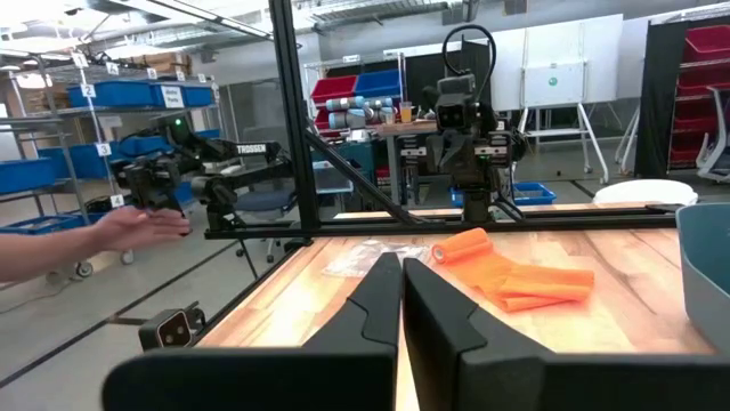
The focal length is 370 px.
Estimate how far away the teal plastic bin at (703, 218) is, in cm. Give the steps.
True span ≈ 13.7 cm
Edge pixels: (703, 203), (703, 333)
Span in pixels = 333 - 203 = 130 px
Depth = focal length × true span / span in pixels = 370 × 13.7 / 130 = 39.0 cm
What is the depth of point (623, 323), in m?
0.408
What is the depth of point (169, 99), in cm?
358.4
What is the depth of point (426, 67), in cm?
377.6
